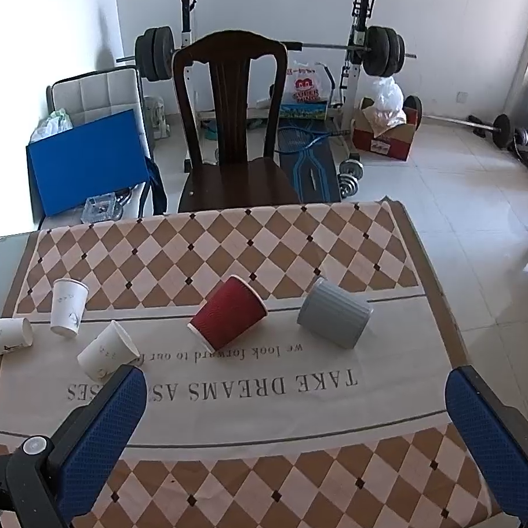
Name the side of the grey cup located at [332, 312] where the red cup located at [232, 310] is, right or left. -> Left.
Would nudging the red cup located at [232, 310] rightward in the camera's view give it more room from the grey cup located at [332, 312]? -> No.
